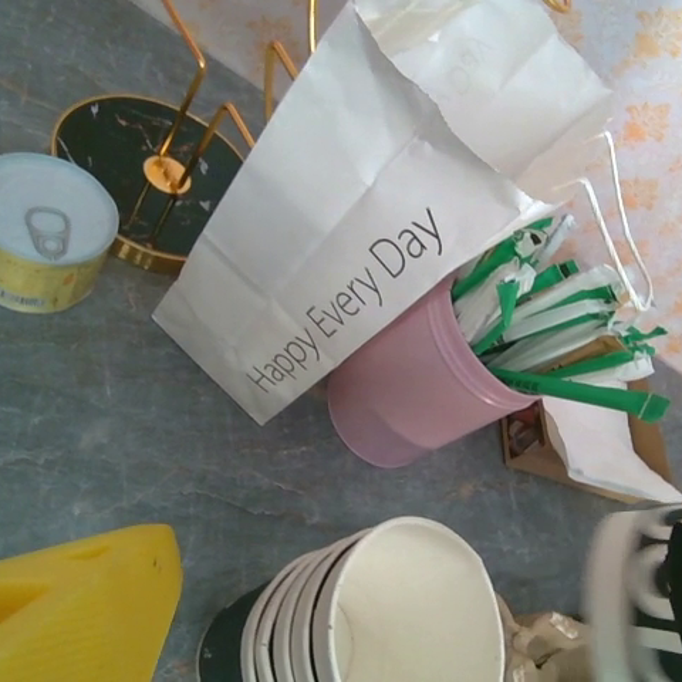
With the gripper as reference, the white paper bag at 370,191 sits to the left.
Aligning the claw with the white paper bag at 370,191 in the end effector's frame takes 24 millimetres to the left and 22 millimetres up.
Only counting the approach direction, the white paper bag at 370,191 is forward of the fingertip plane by 197 millimetres.
